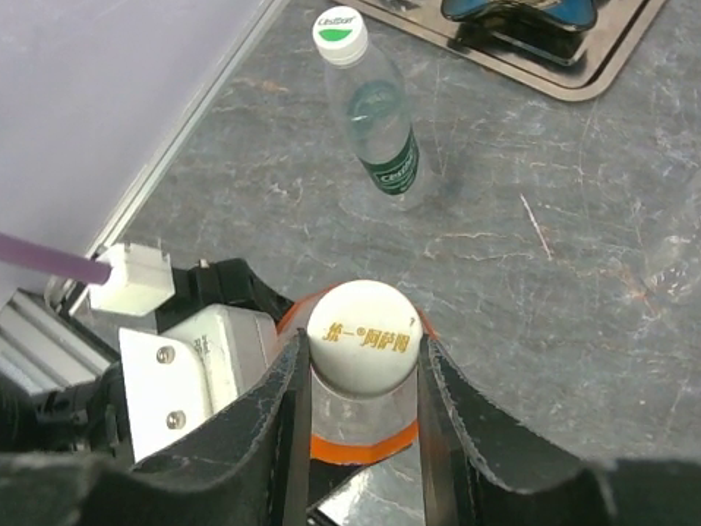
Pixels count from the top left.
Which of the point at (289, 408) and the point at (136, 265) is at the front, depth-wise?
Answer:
the point at (289, 408)
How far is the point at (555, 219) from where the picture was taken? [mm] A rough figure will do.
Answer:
509 mm
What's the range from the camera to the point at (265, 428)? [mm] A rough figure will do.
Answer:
88 mm
